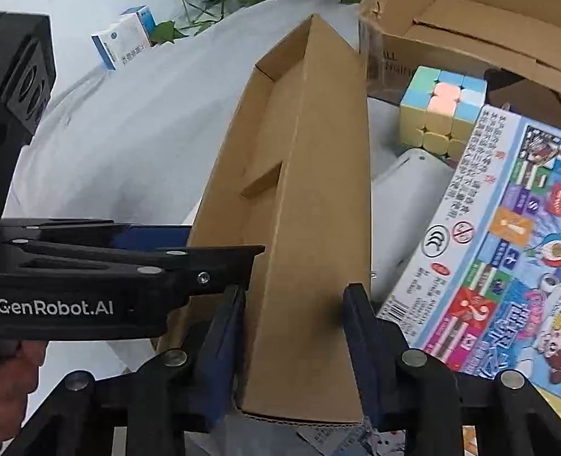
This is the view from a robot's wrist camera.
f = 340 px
Taking depth into account, what's the distance between the surface at <267, 150> and the surface at <305, 306>?
A. 4 inches B. 12 inches C. 7 inches
A. 4 inches
Find the real distance, not the image one, between the surface at <340, 132> and the surface at <383, 115>.
A. 6 inches B. 13 inches
A. 6 inches
For this image, determine the depth of the surface at <305, 306>.
5 inches
Estimate the camera's range to the surface at <340, 132>.
A. 3 inches B. 6 inches
B. 6 inches
